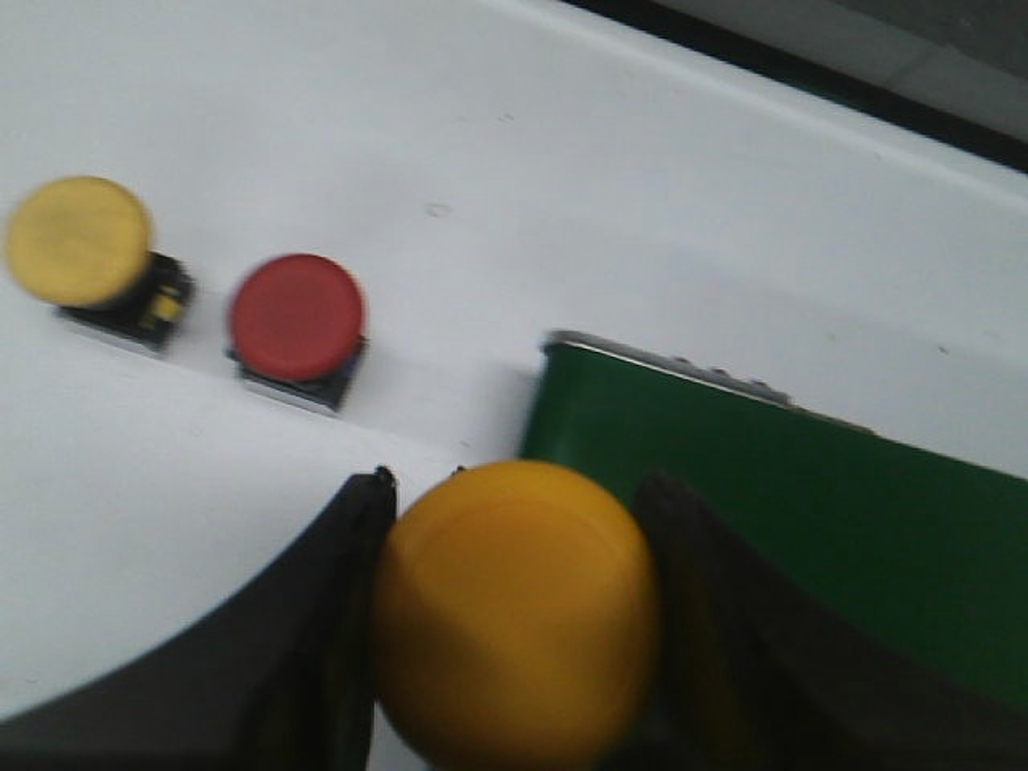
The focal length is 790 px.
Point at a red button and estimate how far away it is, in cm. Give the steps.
Pixel: (297, 309)
Edges: (230, 317), (363, 317)
Size in the image = 363 - 230 = 133 px
Physical size ≈ 3.7 cm
Distance = focal length · physical size / size in the image = 790 · 3.7 / 133 = 22.0 cm
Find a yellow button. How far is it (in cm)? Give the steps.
Pixel: (81, 232)
Edges: (78, 177), (78, 305)
Size in the image = 305 - 177 = 128 px
Physical size ≈ 3.7 cm
Distance = focal length · physical size / size in the image = 790 · 3.7 / 128 = 22.8 cm
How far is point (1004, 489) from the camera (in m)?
0.27
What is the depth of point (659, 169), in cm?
34.9
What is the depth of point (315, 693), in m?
0.08
